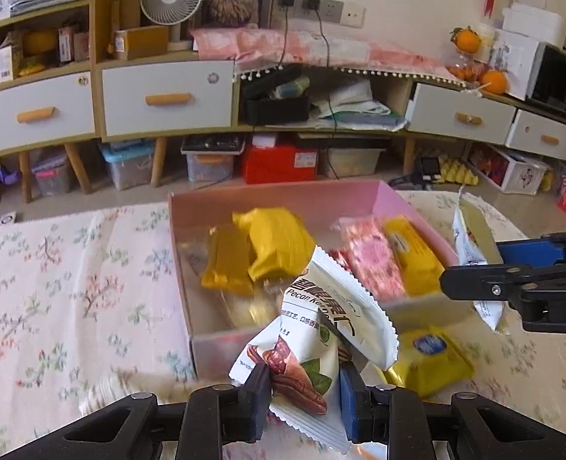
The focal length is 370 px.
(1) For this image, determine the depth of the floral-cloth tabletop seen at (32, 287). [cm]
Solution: Around 31.3 centimetres.
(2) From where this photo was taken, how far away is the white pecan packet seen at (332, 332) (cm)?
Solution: Around 13.9 centimetres.
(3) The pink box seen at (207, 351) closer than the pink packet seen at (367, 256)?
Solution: Yes.
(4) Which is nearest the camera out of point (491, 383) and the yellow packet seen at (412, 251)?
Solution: Point (491, 383).
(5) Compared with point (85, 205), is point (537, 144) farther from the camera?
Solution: Yes.
